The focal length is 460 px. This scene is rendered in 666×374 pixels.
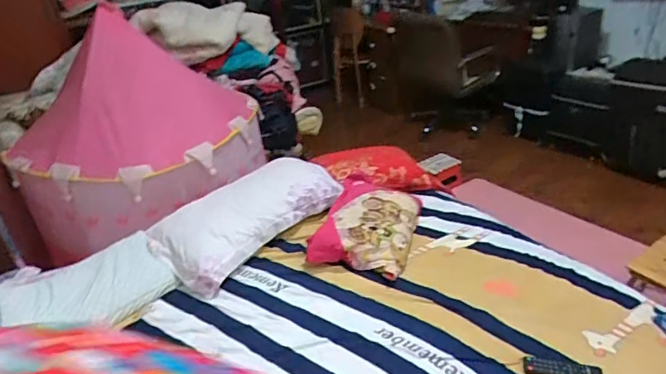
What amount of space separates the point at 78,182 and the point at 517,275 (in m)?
1.402

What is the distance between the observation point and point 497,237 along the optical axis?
58.91 inches

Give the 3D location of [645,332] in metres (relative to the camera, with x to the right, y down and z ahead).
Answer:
(0.749, 0.348, 1.107)

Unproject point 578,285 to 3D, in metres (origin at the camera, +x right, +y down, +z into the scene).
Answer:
(0.672, 0.269, 1.265)

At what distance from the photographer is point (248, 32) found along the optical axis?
2252mm

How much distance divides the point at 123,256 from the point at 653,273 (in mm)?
1685

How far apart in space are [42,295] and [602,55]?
8.106 ft

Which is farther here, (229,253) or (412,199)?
(412,199)

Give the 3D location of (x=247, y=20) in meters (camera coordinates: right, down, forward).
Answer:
(-0.398, -0.775, 2.147)

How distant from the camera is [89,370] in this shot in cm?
44.2

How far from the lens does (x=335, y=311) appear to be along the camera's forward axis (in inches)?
52.09

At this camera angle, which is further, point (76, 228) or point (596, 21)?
point (596, 21)

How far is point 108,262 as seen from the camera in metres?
1.451

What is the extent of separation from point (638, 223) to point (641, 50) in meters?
0.811

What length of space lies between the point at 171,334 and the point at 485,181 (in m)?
1.584

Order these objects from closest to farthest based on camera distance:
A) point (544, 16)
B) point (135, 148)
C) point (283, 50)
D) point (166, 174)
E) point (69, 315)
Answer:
point (69, 315)
point (166, 174)
point (135, 148)
point (544, 16)
point (283, 50)

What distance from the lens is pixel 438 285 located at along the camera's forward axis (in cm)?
135.9

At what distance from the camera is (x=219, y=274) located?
140.3 cm

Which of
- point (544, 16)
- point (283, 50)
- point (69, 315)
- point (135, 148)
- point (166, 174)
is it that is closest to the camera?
point (69, 315)

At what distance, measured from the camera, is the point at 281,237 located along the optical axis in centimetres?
160.8

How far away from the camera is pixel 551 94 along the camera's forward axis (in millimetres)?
2328

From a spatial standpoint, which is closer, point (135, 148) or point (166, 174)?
point (166, 174)

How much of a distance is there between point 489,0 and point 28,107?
2.247 m
